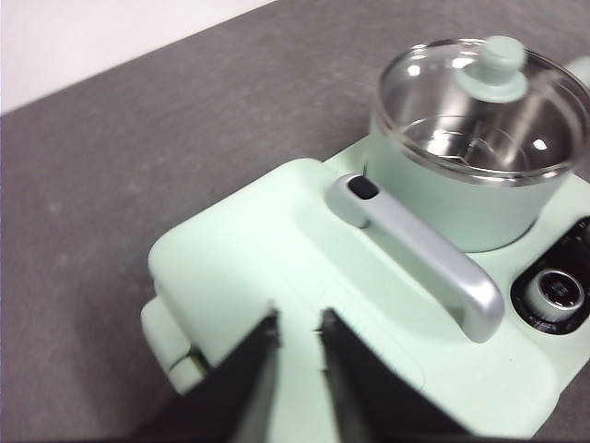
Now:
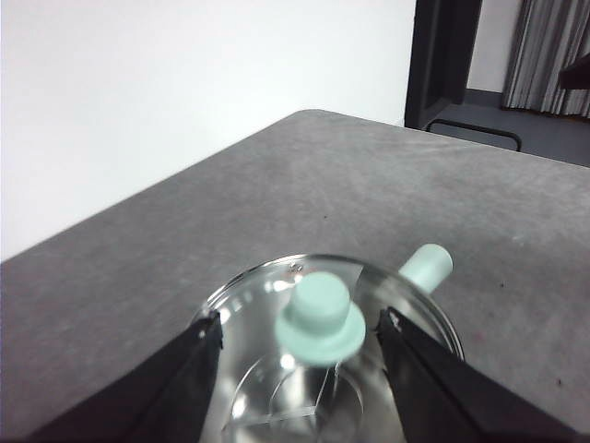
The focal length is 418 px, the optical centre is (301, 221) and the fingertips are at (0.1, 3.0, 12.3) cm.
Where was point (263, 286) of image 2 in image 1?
[444, 62]
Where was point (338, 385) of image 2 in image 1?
[472, 152]
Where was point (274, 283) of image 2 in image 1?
[453, 60]
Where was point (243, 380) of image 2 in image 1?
[408, 129]
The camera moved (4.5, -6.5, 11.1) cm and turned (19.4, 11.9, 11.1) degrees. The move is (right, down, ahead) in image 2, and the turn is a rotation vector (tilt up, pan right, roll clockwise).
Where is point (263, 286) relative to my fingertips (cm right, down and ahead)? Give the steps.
In image 1: (444, 62)
Lens distortion: small
Without the rotation = (444, 62) rotated by (-19.4, -11.9, -11.1) degrees = (329, 200)
Disparity in y = 200 − 286 = -86 px
Pixels from centre = 200 − 221 = -21 px
Depth = (focal length × move down − pixels from centre × move ahead) ÷ disparity = (418 × (-6.5) − (-21) × 11.1) ÷ (-86) = (-2717 − (-233.1)) ÷ (-86) = -2483.9 ÷ (-86) = 28.9 cm
Right of the camera = (x − centre x) × depth ÷ focal length = (263 − 301) × 28.9 ÷ 418 = -2.6 cm
Down from the camera = (y − centre y) × depth ÷ focal length = (286 − 221) × 28.9 ÷ 418 = 4.5 cm
Offset = (right, down, depth) − fingertips = (-2.6, 4.5, 28.9) − (0.1, 3.0, 12.3) = (-2.7, 1.5, 16.6) cm
Between the fingers? no
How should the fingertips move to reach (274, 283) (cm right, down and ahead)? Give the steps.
In image 1: (453, 60)
Lens distortion: small
Without the rotation = (453, 60) rotated by (-19.4, -11.9, -11.1) degrees = (336, 197)
Disparity in y = 197 − 283 = -86 px
Pixels from centre = 197 − 221 = -24 px
Depth = (focal length × move down − pixels from centre × move ahead) ÷ disparity = (418 × (-6.5) − (-24) × 11.1) ÷ (-86) = (-2717 − (-266.4)) ÷ (-86) = -2450.6 ÷ (-86) = 28.5 cm
Right of the camera = (x − centre x) × depth ÷ focal length = (274 − 301) × 28.5 ÷ 418 = -1.8 cm
Down from the camera = (y − centre y) × depth ÷ focal length = (283 − 221) × 28.5 ÷ 418 = 4.2 cm
Offset = (right, down, depth) − fingertips = (-1.8, 4.2, 28.5) − (0.1, 3.0, 12.3) = (-1.9, 1.2, 16.2) cm
Between the fingers? no
